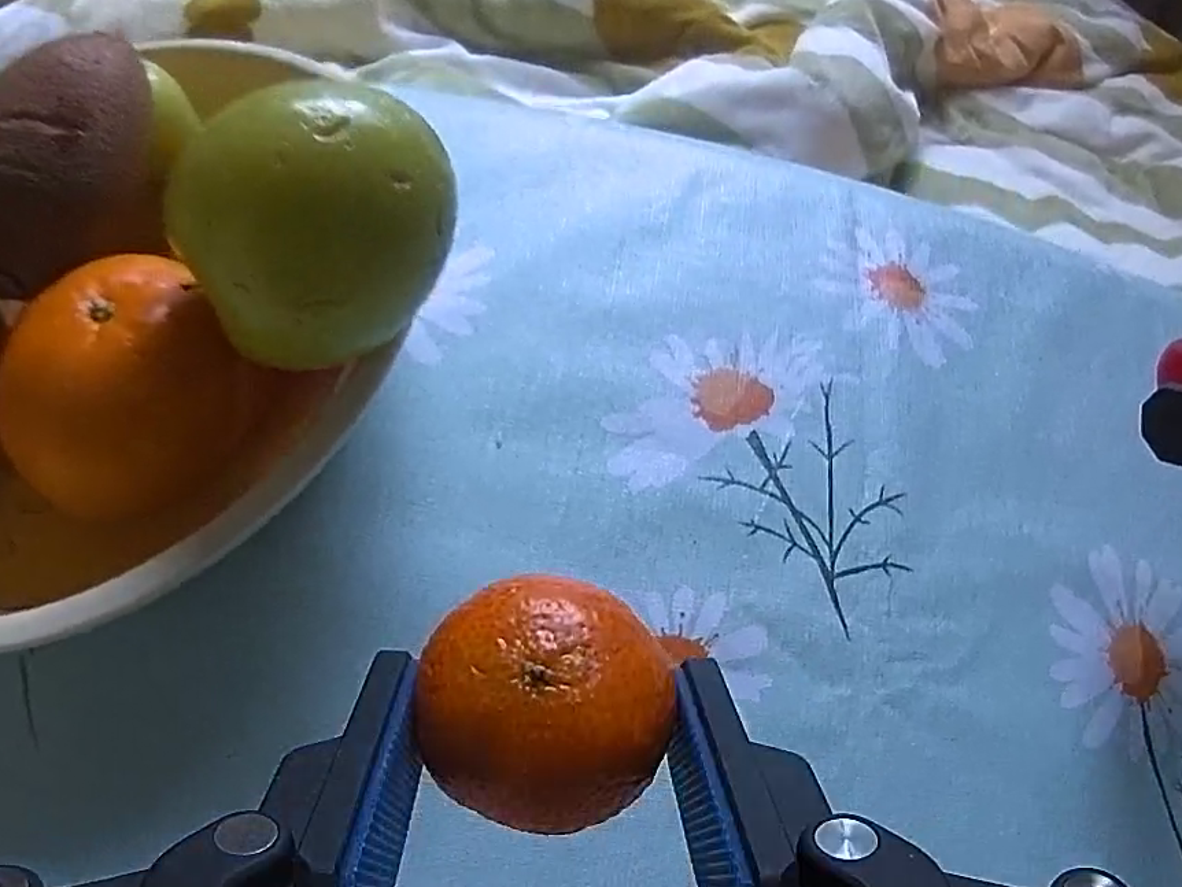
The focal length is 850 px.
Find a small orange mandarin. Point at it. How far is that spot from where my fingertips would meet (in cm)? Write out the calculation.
Where the fingertips would meet: at (547, 682), depth ≈ 13.1 cm
Small orange mandarin: at (542, 702), depth ≈ 10.0 cm
Forward = object depth − fingertip depth = 10.0 − 13.1 = -3.1 cm
Right of the fingertips ≈ -0.1 cm
Down from the fingertips ≈ -0.6 cm
Distance = √(forward² + right² + down²) = √((-3.1)² + (-0.1)² + (-0.6)²) = 3.2 cm
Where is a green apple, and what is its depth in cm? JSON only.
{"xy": [316, 220], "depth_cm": 13.0}
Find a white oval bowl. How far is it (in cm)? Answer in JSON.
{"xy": [4, 629], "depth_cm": 12.9}
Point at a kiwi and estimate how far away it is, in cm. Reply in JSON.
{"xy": [48, 161], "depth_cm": 14.5}
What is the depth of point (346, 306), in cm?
13.9
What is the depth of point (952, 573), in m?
0.190
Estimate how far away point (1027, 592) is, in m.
0.189
